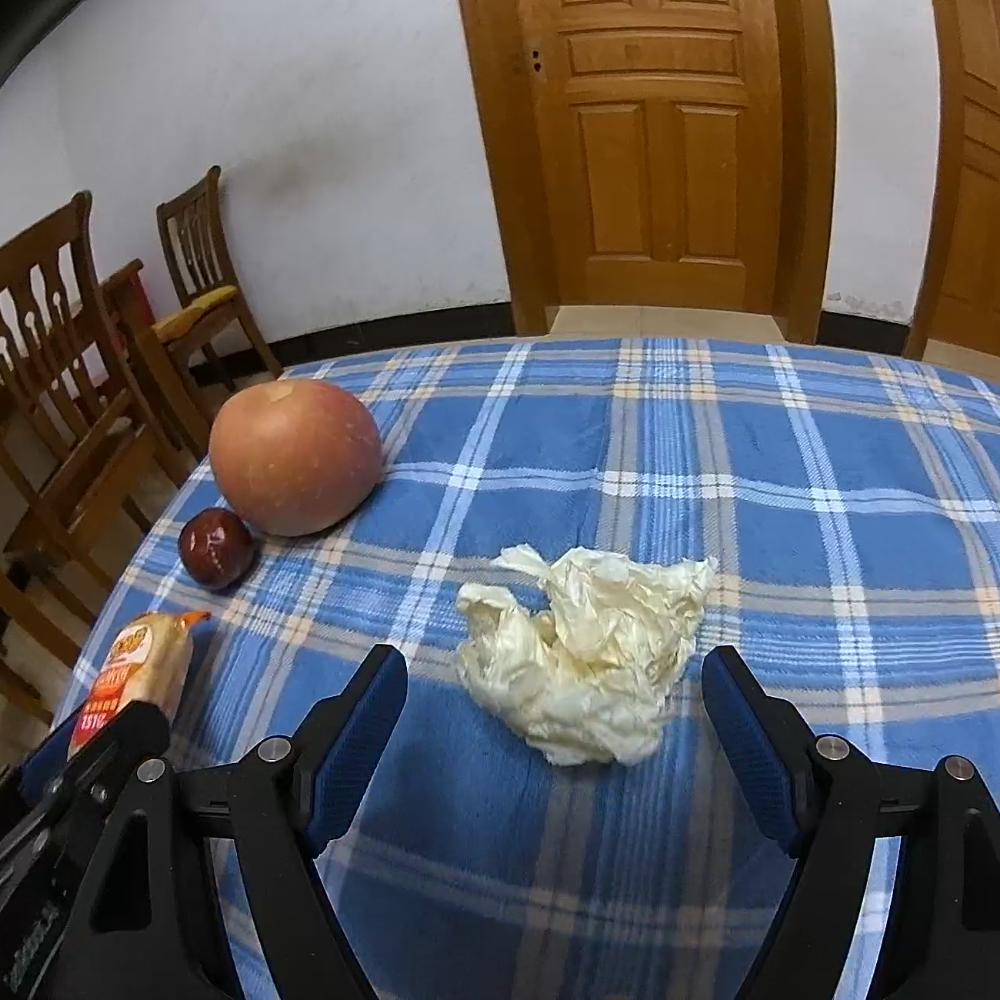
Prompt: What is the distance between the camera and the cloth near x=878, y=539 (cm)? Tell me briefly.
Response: From the viewpoint of this photo, the cloth near x=878, y=539 is 15.2 cm away.

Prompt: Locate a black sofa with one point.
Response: I can't see the black sofa here.

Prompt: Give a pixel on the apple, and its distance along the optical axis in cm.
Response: x=295, y=456, 15.8 cm

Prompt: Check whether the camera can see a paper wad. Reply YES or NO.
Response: YES

